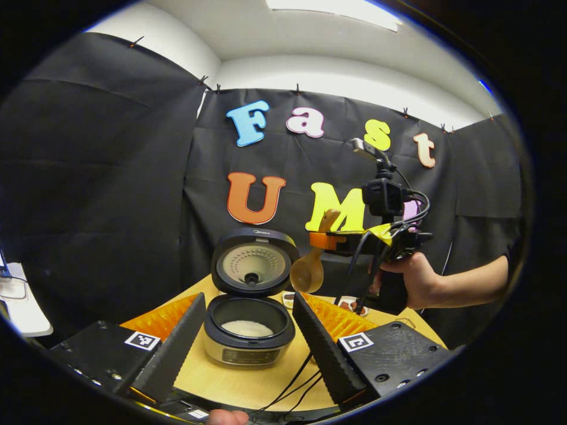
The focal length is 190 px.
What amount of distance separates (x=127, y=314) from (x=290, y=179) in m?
1.21

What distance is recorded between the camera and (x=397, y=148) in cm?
96.8

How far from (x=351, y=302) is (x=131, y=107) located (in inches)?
54.58

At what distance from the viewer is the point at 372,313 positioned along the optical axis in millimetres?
627

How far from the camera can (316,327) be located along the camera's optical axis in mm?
91

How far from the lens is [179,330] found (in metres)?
0.07

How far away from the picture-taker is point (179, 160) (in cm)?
86.0

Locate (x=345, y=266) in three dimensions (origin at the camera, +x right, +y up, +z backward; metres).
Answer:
(0.343, -0.328, -0.953)

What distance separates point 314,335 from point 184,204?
3.371 feet

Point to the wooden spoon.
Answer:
(310, 268)

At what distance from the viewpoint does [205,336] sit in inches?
11.60

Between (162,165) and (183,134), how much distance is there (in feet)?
0.82

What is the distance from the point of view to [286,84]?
993mm

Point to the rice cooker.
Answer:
(248, 334)

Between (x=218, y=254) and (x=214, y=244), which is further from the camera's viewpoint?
(x=214, y=244)

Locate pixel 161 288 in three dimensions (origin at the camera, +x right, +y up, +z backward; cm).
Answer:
(-65.9, -48.9, -80.5)

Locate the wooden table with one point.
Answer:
[234,384]

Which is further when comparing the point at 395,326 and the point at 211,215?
the point at 211,215

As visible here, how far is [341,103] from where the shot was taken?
0.95m

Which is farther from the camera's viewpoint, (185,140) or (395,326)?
(185,140)
